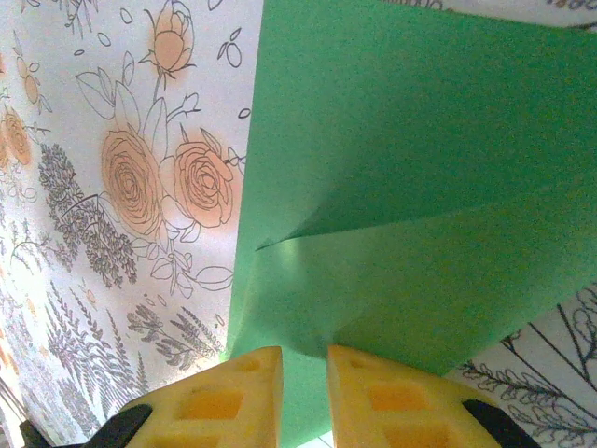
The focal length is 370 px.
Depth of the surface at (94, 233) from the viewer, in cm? 16.4
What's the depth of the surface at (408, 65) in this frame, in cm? 6.2
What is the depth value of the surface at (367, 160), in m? 0.070
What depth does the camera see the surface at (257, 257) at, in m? 0.095
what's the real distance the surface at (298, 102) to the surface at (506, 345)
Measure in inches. 2.5
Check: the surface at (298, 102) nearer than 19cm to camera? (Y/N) Y
